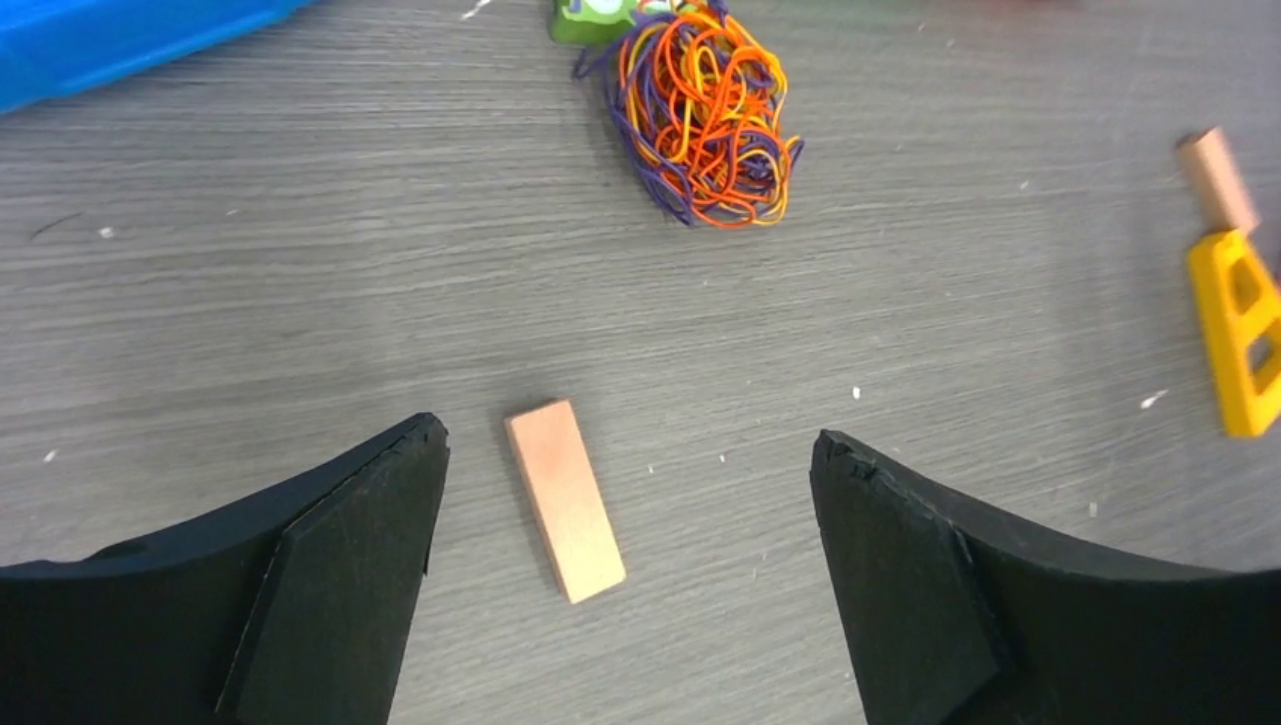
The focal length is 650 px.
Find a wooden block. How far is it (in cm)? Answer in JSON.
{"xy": [544, 434], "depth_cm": 24.7}
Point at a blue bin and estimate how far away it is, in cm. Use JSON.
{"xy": [77, 44], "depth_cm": 17.8}
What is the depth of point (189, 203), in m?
0.220
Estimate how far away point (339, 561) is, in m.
0.096
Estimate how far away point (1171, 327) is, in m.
0.421
